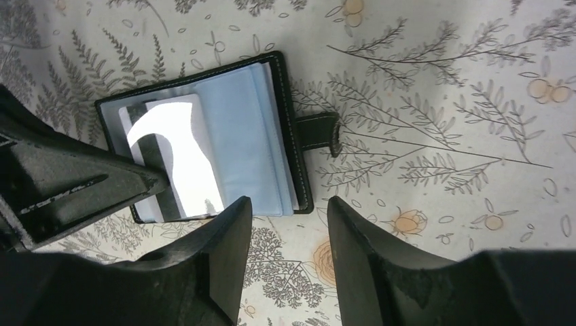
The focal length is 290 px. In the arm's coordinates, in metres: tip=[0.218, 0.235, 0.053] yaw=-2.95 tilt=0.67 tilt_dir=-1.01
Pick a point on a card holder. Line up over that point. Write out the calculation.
Card holder: pixel (257, 138)
Where the gripper would land: (308, 179)
Error right in the picture ≈ -0.033 m
Error up in the picture ≈ 0.026 m
Picture right, in the arm's axes = (cos(yaw), sin(yaw)) = (cos(-2.95), sin(-2.95)) = (-0.982, -0.190)
Picture up, in the arm's axes = (-sin(yaw), cos(yaw)) = (0.190, -0.982)
Move = error right · picture right + error up · picture up = -0.033 · (-0.982, -0.190) + 0.026 · (0.190, -0.982) = (0.037, -0.019) m
Target = tip + move = (0.218, 0.235) + (0.037, -0.019) = (0.255, 0.216) m
Distance to move = √(0.037² + (-0.019)²) = 0.042 m
Lined up already (within 0.02 m)? 0.042 ≥ 0.02, so no
